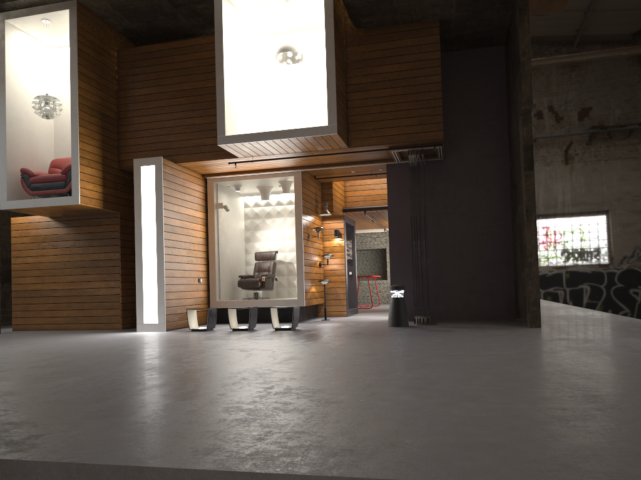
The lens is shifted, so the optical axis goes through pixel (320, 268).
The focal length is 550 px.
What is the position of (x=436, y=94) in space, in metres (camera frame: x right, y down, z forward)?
(1.92, -2.86, 9.15)

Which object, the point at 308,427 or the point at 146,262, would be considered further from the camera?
the point at 146,262

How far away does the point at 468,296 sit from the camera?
33.8ft

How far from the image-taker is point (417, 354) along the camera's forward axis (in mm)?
5552

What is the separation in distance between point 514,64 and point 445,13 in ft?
4.55

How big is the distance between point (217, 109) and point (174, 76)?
188cm

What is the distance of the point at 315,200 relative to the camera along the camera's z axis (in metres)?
12.1

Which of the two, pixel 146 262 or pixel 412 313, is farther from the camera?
pixel 412 313

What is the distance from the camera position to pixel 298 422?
9.52 ft

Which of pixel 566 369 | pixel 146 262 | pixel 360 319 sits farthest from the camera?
pixel 360 319

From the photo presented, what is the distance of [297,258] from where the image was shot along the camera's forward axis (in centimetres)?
1097

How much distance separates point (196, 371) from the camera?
190 inches

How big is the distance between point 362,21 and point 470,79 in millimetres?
2501

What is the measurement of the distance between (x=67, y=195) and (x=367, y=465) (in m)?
9.31

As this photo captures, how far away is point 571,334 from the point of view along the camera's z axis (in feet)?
23.3

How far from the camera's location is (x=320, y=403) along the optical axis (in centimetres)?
335

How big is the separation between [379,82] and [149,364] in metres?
6.32

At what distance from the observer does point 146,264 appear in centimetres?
980

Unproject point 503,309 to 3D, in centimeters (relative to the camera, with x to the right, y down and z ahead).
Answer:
(336, 77, 1016)

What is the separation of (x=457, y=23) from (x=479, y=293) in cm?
474

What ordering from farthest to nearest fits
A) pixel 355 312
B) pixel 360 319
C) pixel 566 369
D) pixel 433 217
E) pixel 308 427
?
pixel 355 312 → pixel 360 319 → pixel 433 217 → pixel 566 369 → pixel 308 427

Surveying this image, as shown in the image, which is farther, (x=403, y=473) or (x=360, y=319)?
(x=360, y=319)

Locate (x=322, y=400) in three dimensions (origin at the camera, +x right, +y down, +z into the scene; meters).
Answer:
(0.01, 0.82, 3.42)
